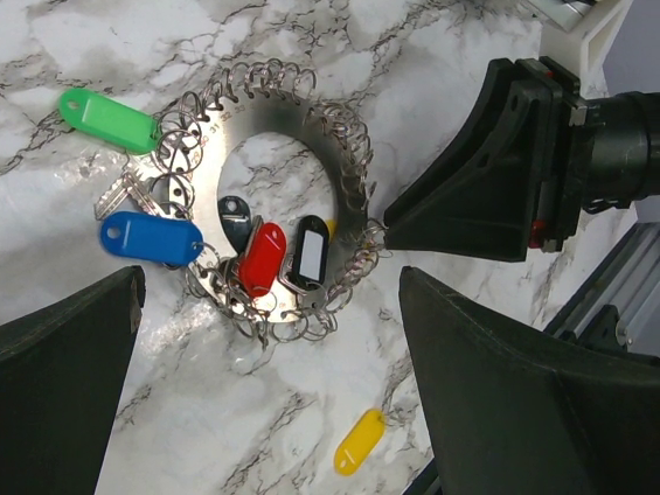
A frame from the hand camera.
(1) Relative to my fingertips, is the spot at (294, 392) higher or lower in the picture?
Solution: In the picture, the spot at (294, 392) appears lower than the fingertips.
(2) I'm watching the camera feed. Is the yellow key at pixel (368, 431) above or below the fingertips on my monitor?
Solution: In the photo, the yellow key at pixel (368, 431) is below the fingertips.
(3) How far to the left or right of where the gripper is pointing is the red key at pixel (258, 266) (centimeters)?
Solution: It comes to 1.0cm left.
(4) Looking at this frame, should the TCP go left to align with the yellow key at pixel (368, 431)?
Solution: No.
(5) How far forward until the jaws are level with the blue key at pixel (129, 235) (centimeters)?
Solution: About 5.3cm along the axis.
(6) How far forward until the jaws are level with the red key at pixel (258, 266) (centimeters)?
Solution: 6.0cm ahead.
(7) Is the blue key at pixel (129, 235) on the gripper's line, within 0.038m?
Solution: No.
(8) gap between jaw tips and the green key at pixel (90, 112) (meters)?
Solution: Close to 0.127m.
